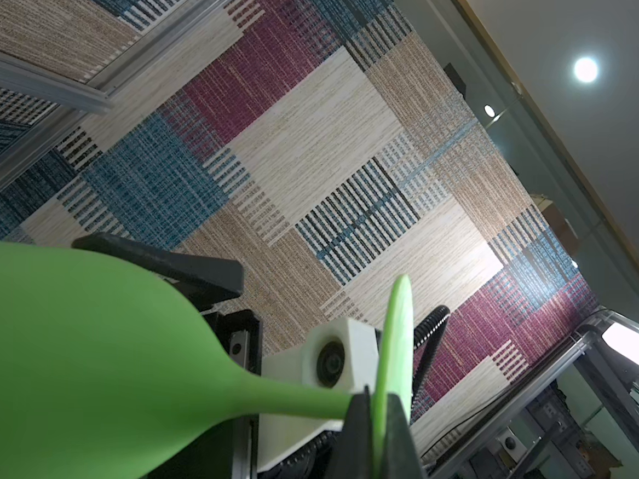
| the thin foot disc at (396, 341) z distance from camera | 4.1 in |
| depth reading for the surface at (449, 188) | 29.3 in |
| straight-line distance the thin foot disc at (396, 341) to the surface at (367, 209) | 26.4 in |
